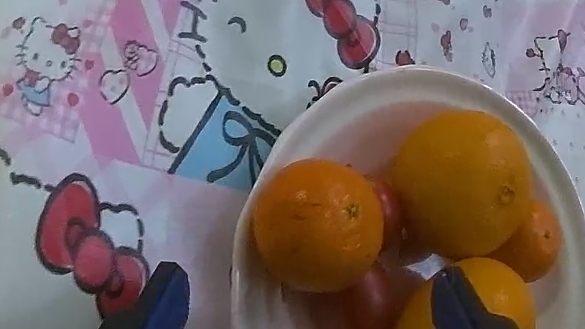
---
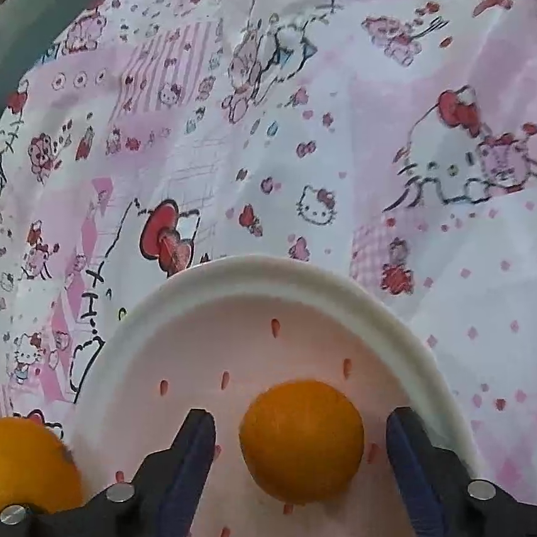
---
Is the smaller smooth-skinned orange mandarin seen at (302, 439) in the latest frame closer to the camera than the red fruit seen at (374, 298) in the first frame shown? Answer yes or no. Yes.
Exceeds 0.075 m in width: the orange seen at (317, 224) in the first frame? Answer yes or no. No.
